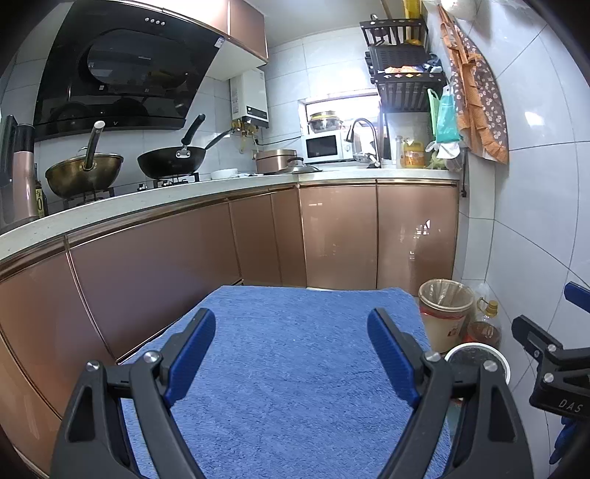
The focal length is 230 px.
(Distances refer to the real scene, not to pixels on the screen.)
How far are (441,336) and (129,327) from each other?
3.705 feet

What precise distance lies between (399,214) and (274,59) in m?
1.809

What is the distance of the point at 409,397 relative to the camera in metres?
0.061

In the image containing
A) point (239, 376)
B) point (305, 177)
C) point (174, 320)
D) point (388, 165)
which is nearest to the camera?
point (239, 376)

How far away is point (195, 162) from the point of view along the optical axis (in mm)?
856

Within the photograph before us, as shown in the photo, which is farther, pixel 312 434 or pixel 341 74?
pixel 341 74

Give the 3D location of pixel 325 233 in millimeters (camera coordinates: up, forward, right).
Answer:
(85, 1312, 190)

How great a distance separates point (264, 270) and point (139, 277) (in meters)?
0.597

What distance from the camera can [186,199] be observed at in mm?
609

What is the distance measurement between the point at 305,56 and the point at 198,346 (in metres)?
2.210

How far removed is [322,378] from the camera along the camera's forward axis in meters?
0.332

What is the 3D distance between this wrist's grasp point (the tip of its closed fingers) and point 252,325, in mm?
405

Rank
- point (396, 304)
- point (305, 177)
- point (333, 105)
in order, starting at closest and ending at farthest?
1. point (396, 304)
2. point (305, 177)
3. point (333, 105)

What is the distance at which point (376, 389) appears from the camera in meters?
0.288

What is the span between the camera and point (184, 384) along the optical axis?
74 mm

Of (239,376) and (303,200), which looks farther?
(303,200)

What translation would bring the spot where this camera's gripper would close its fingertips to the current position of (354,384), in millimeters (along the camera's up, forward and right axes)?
(-183, 176, 100)

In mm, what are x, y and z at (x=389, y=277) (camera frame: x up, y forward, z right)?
(-169, 1220, 560)

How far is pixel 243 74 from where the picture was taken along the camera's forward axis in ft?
4.339

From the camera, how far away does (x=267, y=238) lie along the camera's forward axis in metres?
1.034

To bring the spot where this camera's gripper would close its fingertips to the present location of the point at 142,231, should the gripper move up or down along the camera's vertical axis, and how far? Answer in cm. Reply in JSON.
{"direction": "up", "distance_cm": 7.8}

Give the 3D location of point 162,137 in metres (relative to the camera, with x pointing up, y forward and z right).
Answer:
(0.614, 1.003, -0.723)

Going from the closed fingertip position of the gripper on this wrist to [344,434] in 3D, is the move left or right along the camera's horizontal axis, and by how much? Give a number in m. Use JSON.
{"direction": "right", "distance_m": 0.070}

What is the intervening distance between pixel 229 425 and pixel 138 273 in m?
0.426

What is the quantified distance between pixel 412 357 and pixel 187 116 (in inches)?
61.07

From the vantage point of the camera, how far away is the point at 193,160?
827 millimetres

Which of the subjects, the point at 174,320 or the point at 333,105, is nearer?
the point at 174,320
